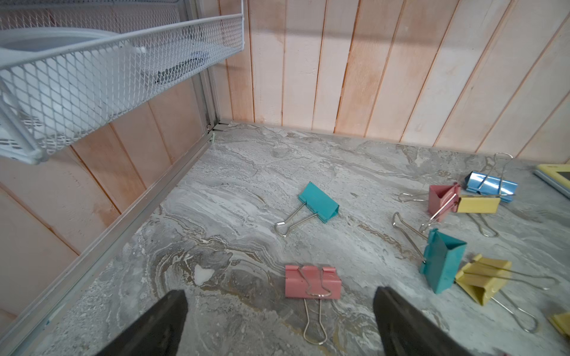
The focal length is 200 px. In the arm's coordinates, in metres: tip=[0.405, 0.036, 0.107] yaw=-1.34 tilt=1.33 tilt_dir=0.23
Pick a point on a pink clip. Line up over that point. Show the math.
Pink clip: at (309, 282)
Going straight down, the gripper lands at: (279, 349)
Offset right in the picture ≈ 0.028 m
Offset up in the picture ≈ 0.044 m
Picture right, in the arm's axes = (cos(yaw), sin(yaw)) = (cos(-1.34), sin(-1.34)) = (0.229, -0.973)
Picture up, in the arm's axes = (-sin(yaw), cos(yaw)) = (0.973, 0.229)
Move = offset right × picture right + offset up × picture up = 0.028 × (0.229, -0.973) + 0.044 × (0.973, 0.229) = (0.049, -0.017) m
New position = tip + move = (0.405, 0.036) + (0.049, -0.017) = (0.454, 0.019) m
Distance to move = √(0.049² + (-0.017)²) = 0.052 m
Lined up before the move (within 0.02 m)? 0.052 ≥ 0.02, so no
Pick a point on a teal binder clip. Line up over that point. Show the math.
Teal binder clip: at (313, 198)
Going straight down, the gripper lands at: (279, 349)
Offset right in the picture ≈ 0.044 m
Offset up in the picture ≈ 0.146 m
Picture right, in the arm's axes = (cos(yaw), sin(yaw)) = (cos(-1.34), sin(-1.34)) = (0.229, -0.973)
Picture up, in the arm's axes = (-sin(yaw), cos(yaw)) = (0.973, 0.229)
Move = offset right × picture right + offset up × picture up = 0.044 × (0.229, -0.973) + 0.146 × (0.973, 0.229) = (0.152, -0.009) m
New position = tip + move = (0.405, 0.036) + (0.152, -0.009) = (0.557, 0.027) m
Distance to move = √(0.152² + (-0.009)²) = 0.152 m
Lined up before the move (within 0.02 m)? 0.152 ≥ 0.02, so no
